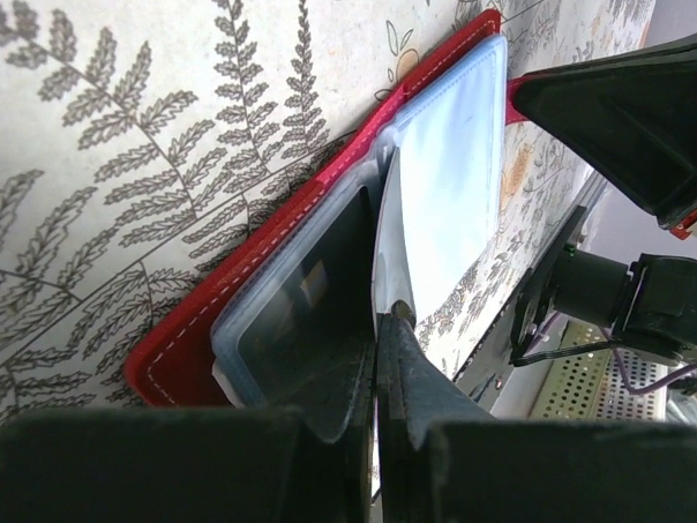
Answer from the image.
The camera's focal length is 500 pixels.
Camera distance of the spot at pixel 450,427? Tell me briefly. Answer: The spot at pixel 450,427 is at a depth of 3cm.
Give an estimate of the distance between the spot at pixel 302,201 and the spot at pixel 516,192. Use a full sentence. Answer: The Euclidean distance from the spot at pixel 302,201 to the spot at pixel 516,192 measures 21cm.
Depth-wise, which is further back, the spot at pixel 569,368 or the spot at pixel 302,201? Use a full sentence. Answer: Of the two, the spot at pixel 569,368 and the spot at pixel 302,201, the farther is the spot at pixel 569,368.
If you measured straight from the spot at pixel 569,368 to the spot at pixel 450,427 with a ruler, what would you get? Use a full sentence. Answer: Taking depth into account, the spot at pixel 569,368 and the spot at pixel 450,427 are 89cm apart.
is the spot at pixel 300,270 more distant from the lens than the spot at pixel 516,192
(yes/no) Answer: no
Of the spot at pixel 268,147 and the spot at pixel 398,77, which one is farther from the camera? Use a full sentence. Answer: Comparing the spot at pixel 398,77 with the spot at pixel 268,147, the object at greater depth is the spot at pixel 398,77.
